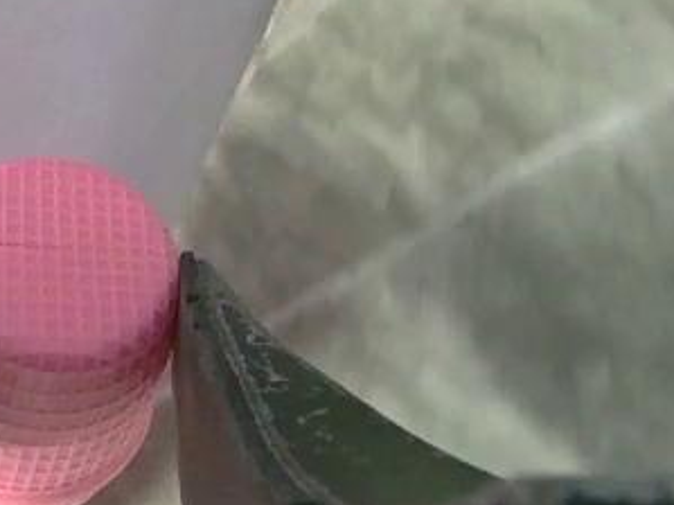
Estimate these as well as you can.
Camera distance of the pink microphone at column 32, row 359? ~12.0 centimeters
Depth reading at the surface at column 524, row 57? ~13.7 centimeters
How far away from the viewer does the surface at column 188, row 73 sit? ~18.9 centimeters
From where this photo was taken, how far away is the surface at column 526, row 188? ~14.1 centimeters
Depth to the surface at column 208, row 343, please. ~11.2 centimeters
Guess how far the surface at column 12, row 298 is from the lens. ~12.4 centimeters
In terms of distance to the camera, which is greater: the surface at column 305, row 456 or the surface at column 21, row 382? the surface at column 21, row 382
